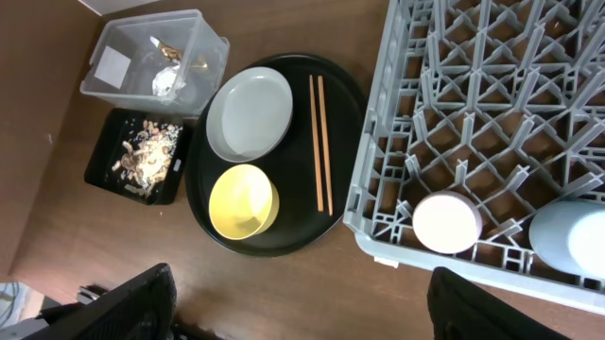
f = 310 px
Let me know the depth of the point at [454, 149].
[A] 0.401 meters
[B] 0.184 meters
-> A
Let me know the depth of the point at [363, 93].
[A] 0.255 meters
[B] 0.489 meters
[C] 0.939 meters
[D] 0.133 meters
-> B
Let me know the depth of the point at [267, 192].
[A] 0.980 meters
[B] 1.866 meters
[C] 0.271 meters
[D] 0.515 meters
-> D
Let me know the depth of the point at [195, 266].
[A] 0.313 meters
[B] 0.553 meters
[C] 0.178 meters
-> B
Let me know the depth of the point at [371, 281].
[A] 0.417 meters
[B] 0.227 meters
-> A
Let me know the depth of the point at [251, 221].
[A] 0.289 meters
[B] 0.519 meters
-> B
